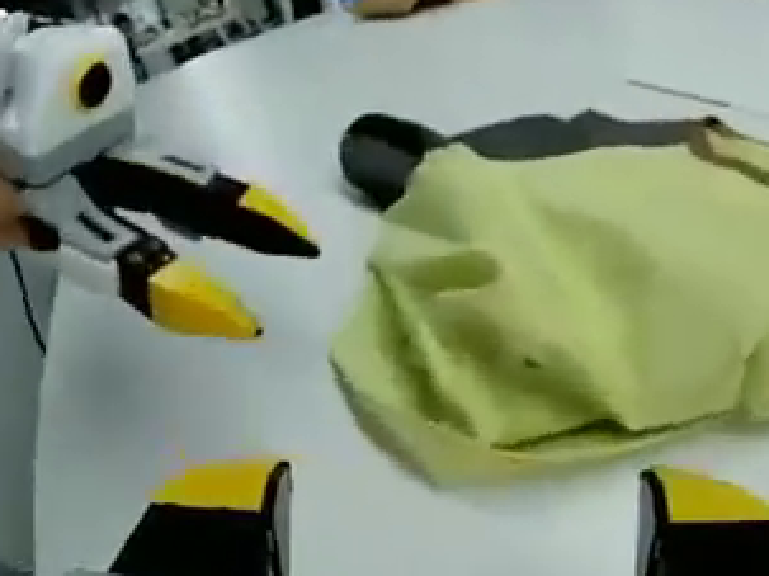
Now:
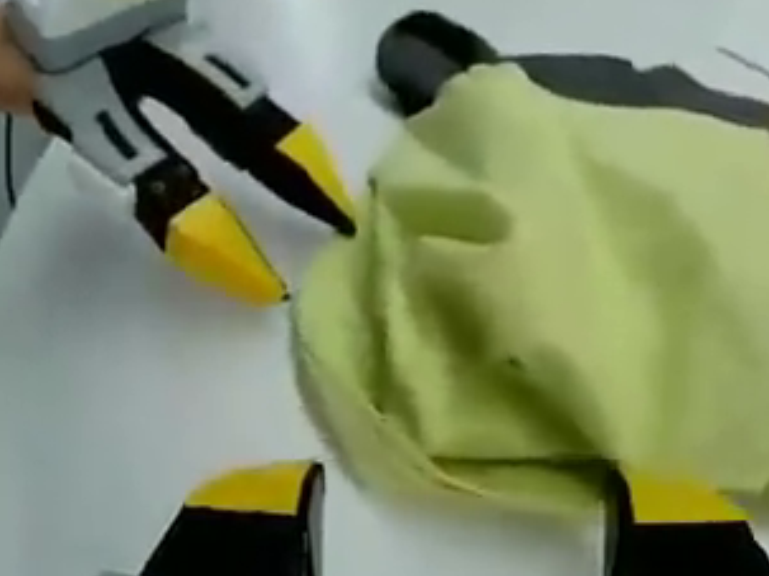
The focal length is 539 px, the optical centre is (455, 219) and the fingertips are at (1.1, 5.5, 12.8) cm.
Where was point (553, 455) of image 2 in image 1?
[574, 424]
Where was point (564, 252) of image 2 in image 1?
[541, 279]
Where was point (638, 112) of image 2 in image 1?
[572, 157]
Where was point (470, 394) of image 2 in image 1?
[504, 396]
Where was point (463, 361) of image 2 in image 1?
[492, 374]
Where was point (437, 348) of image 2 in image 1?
[471, 371]
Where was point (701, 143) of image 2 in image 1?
[630, 168]
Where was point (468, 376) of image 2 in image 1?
[499, 384]
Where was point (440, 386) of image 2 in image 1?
[481, 397]
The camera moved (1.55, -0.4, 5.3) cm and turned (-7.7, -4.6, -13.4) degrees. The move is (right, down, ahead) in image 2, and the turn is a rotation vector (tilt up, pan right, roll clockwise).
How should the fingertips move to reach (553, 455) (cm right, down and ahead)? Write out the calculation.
Match in image 1: (574, 424)
Lens distortion: significant, but it mostly cancels in the depth
With the camera's turn undone = (574, 424) rotated by (7.7, 4.6, 13.4) degrees = (572, 374)
Shift in y = 374 − 455 = -81 px
Pixels from centre = 374 − 219 = 155 px
Depth = (focal length × move down − pixels from centre × move ahead) / shift = (539 × (-0.4) − 155 × 5.3) / (-81) = (-215.6 − 821.5) / (-81) = -1037.1 / (-81) = 12.8 cm
Right of the camera ≈ 2.5 cm
Down from the camera ≈ 6.1 cm
From the fingertips = (right, down, depth) − fingertips = (2.5, 6.1, 12.8) − (1.1, 5.5, 12.8) = (1.4, 0.6, 0.0) cm
Between the fingers? yes
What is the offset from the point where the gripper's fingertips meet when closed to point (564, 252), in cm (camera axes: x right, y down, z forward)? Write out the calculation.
Match in image 1: (541, 279)
Lens distortion: small
With the camera's turn undone = (541, 279) rotated by (7.7, 4.6, 13.4) degrees = (577, 231)
Shift in y = 231 − 252 = -21 px
Pixels from centre = 231 − 219 = 12 px
Depth = (focal length × move down − pixels from centre × move ahead) / shift = (539 × (-0.4) − 12 × 5.3) / (-21) = (-215.6 − 63.6) / (-21) = -279.2 / (-21) = 13.3 cm
Right of the camera = (x − centre x) × depth / focal length = (564 − 455) × 13.3 / 539 = 2.7 cm
Down from the camera = (y − centre y) × depth / focal length = (252 − 219) × 13.3 / 539 = 0.8 cm
From the fingertips = (right, down, depth) − fingertips = (2.7, 0.8, 13.3) − (1.1, 5.5, 12.8) = (1.6, -4.7, 0.5) cm
Between the fingers? no
